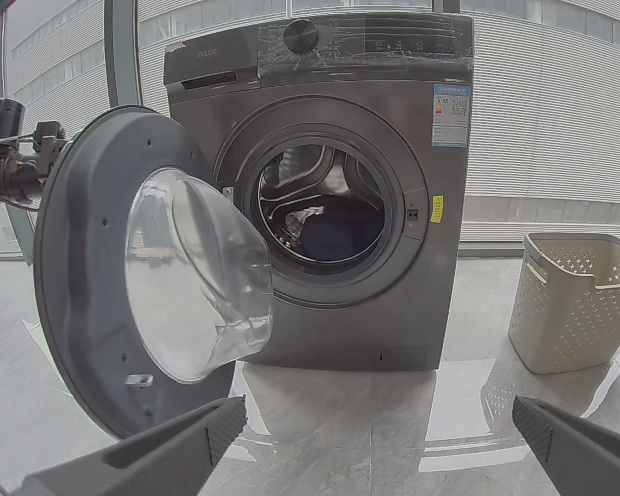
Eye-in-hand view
I'd like the distance from the camera to point x=506, y=414. Use centimeters. A rough figure will do. Just the number. 53
How far apart are point x=553, y=182 and point x=327, y=334 in real space, point to point? Use centimeters. A rough figure will do. Just the number. 129
Out of point x=521, y=164 and point x=327, y=334, which one is the farther away? point x=521, y=164
Any idea how far point x=321, y=306 is from point x=521, y=164? Use centimeters. A rough figure will do. Just the number. 114
